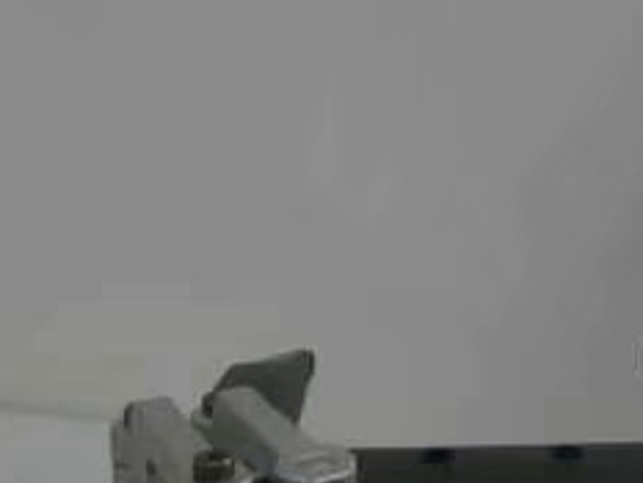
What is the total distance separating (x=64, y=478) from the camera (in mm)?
476

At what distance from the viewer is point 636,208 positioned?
557 mm

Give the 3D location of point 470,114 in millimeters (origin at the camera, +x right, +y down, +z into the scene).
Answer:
(90, -77, 540)

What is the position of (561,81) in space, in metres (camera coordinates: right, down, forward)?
(0.147, -0.098, 0.540)

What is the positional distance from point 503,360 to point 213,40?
261mm

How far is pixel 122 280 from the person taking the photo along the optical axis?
54.6 cm

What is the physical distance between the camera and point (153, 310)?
0.550 meters

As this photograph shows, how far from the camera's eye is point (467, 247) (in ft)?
1.821

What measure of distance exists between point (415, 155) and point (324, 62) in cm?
7.7

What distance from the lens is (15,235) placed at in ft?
1.764

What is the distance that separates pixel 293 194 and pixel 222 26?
10.5 centimetres

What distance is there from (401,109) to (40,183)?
0.680 feet

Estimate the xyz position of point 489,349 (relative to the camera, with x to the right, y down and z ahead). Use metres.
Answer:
(0.106, 0.067, 0.567)

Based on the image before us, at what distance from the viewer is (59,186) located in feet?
1.752

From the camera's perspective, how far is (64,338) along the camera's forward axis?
55.0cm

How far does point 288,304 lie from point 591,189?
0.200 meters

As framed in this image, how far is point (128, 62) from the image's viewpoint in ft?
1.716

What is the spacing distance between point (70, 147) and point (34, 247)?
0.195 ft
